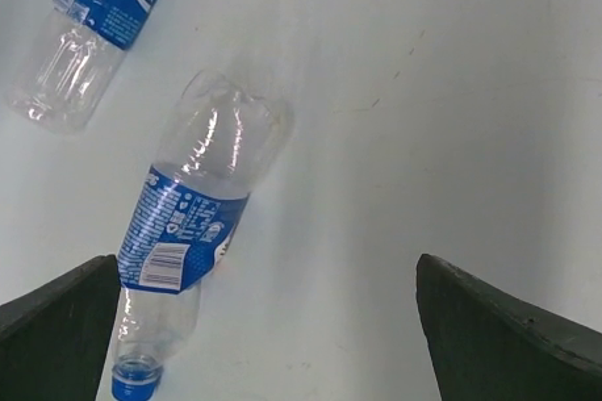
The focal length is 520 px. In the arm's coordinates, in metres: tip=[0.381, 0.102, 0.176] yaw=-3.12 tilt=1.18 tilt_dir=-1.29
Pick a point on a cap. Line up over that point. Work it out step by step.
Cap: at (134, 387)
Where the gripper would land: (423, 288)
Gap right in the image: about -0.196 m
Gap up in the image: about -0.061 m
Image right, in the arm's axes = (cos(yaw), sin(yaw)) = (cos(-3.12), sin(-3.12)) = (-1.000, -0.022)
Image up, in the arm's axes = (-sin(yaw), cos(yaw)) = (0.022, -1.000)
Move = gap right * image right + gap up * image up = -0.196 * (-1.000, -0.022) + (-0.061) * (0.022, -1.000) = (0.195, 0.065) m
Target = tip + move = (0.381, 0.102) + (0.195, 0.065) = (0.576, 0.167) m
Distance to move = sqrt(0.195^2 + 0.065^2) = 0.206 m
Lined up already (within 0.02 m)? 0.206 >= 0.02, so no
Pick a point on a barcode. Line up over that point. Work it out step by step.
Barcode: at (163, 266)
Where the gripper would land: (423, 288)
Gap right in the image: about -0.148 m
Gap up in the image: about 0.017 m
Image right, in the arm's axes = (cos(yaw), sin(yaw)) = (cos(-3.12), sin(-3.12)) = (-1.000, -0.022)
Image up, in the arm's axes = (-sin(yaw), cos(yaw)) = (0.022, -1.000)
Move = gap right * image right + gap up * image up = -0.148 * (-1.000, -0.022) + 0.017 * (0.022, -1.000) = (0.148, -0.014) m
Target = tip + move = (0.381, 0.102) + (0.148, -0.014) = (0.529, 0.088) m
Distance to move = sqrt(0.148^2 + (-0.014)^2) = 0.149 m
Lined up already (within 0.02 m)? 0.149 >= 0.02, so no
